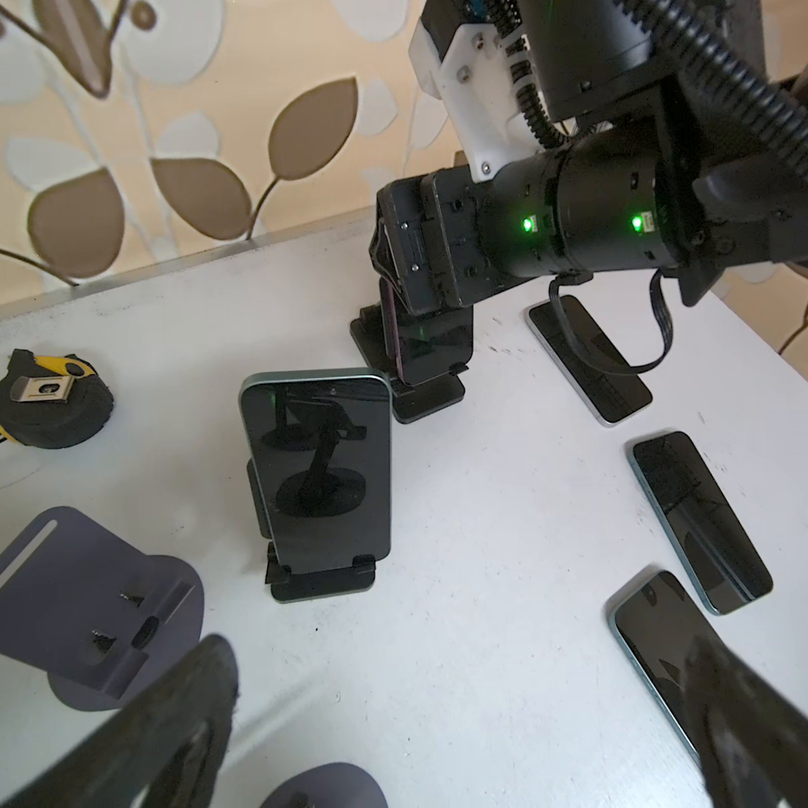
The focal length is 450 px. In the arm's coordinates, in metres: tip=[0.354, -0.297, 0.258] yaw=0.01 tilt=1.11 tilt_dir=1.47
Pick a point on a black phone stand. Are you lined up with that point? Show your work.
Black phone stand: at (349, 579)
Where the gripper would land if lowered vertically: (379, 727)
Offset right in the image ≈ -0.029 m
Offset up in the image ≈ 0.080 m
Image right, in the arm's axes = (cos(yaw), sin(yaw)) = (cos(0.01), sin(0.01)) = (1.000, 0.010)
Image up, in the arm's axes = (-sin(yaw), cos(yaw)) = (-0.010, 1.000)
Move = offset right * image right + offset up * image up = -0.029 * (1.000, 0.010) + 0.080 * (-0.010, 1.000) = (-0.030, 0.080) m
Goal = tip + move = (0.354, -0.297) + (-0.030, 0.080) = (0.324, -0.217) m
Distance to move = sqrt((-0.030)^2 + 0.080^2) = 0.085 m
Lined up (within 0.02 m)? 0.085 >= 0.02, so no
